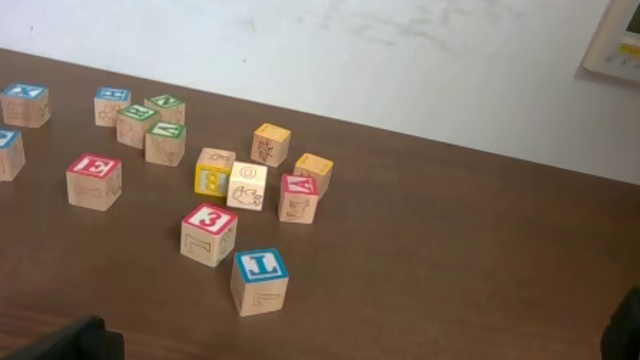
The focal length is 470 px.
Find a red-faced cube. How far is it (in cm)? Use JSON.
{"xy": [93, 174], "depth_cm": 35.2}
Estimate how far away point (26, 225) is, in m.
0.333
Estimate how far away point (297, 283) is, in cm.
34.7
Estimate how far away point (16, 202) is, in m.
0.351
